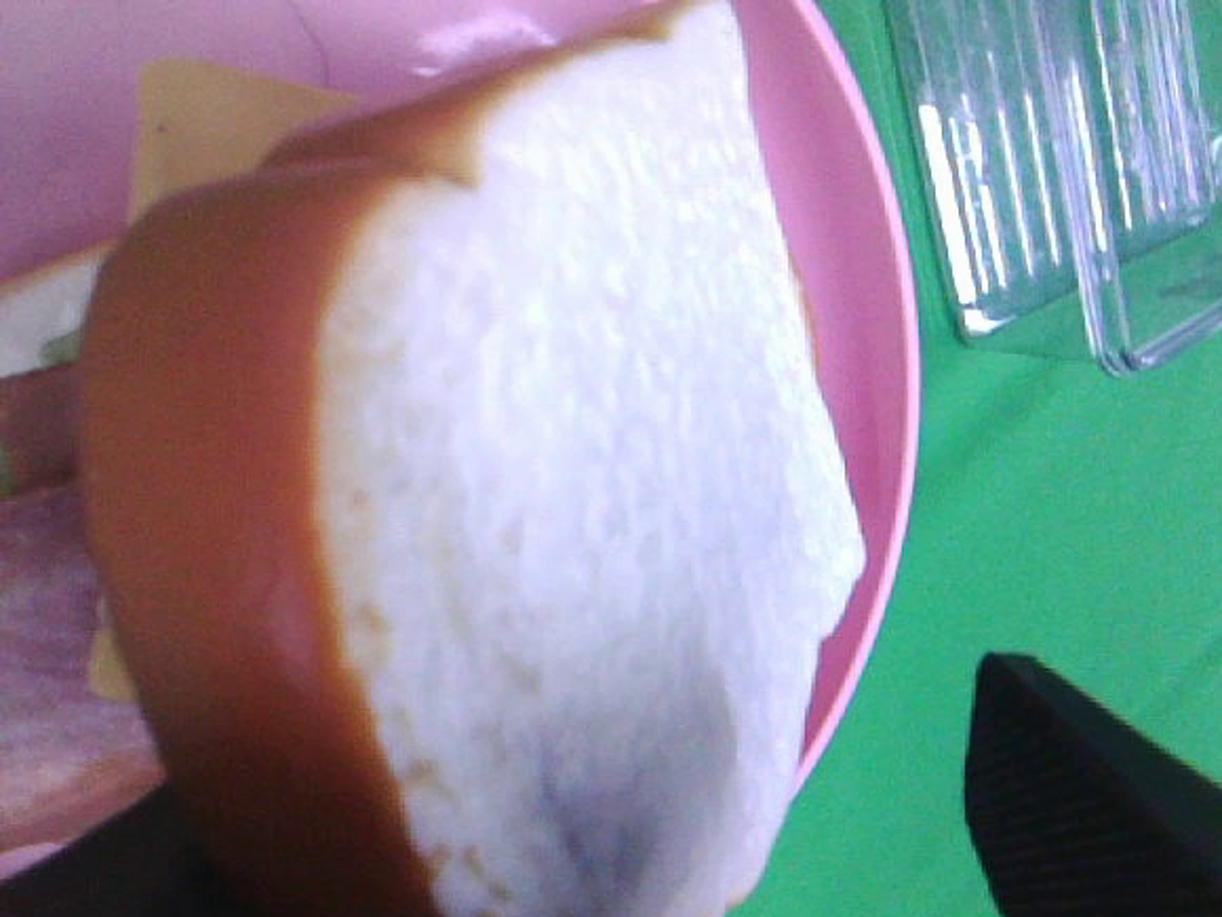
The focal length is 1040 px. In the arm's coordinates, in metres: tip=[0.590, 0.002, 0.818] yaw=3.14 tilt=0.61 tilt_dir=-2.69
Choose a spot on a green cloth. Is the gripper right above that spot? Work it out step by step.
Green cloth: pixel (1140, 532)
Spot straight below the gripper: (419, 587)
Gap right in the picture ~ 0.229 m
Gap up in the picture ~ -0.010 m (measured in the arm's xy plane; from this camera angle, the point appears above the landing spot)
Picture right, in the arm's axes = (cos(yaw), sin(yaw)) = (cos(3.14), sin(3.14)) = (-1.000, 0.002)
Picture up, in the arm's axes = (-sin(yaw), cos(yaw)) = (-0.002, -1.000)
Move = gap right * picture right + gap up * picture up = 0.229 * (-1.000, 0.002) + (-0.010) * (-0.002, -1.000) = (-0.229, 0.010) m
Goal = tip + move = (0.590, 0.002) + (-0.229, 0.010) = (0.361, 0.012) m
Length of the move = sqrt((-0.229)**2 + 0.010**2) = 0.229 m
Lined up (within 0.02 m)? 0.229 >= 0.02, so no
